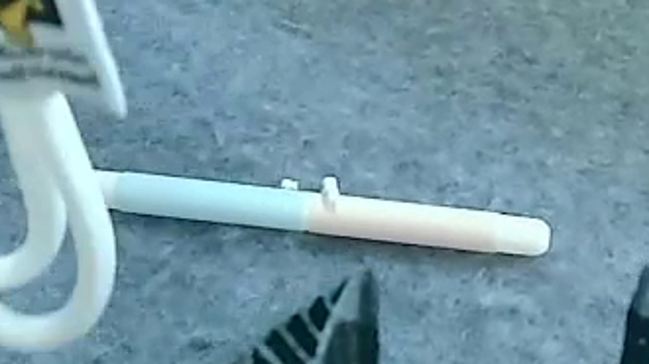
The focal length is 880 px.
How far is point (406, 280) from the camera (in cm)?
25.5
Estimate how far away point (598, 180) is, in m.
0.286
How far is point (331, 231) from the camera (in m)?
0.261
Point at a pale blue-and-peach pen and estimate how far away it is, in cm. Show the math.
Pixel: (323, 215)
Edges: (320, 233), (326, 178)
Size in pixels = sqrt((326 - 320)^2 + (233 - 178)^2) = 55 px
Real size ≈ 1.6 cm
Distance from the camera = focal length * real size / size in pixels = 880 * 1.6 / 55 = 25.6 cm
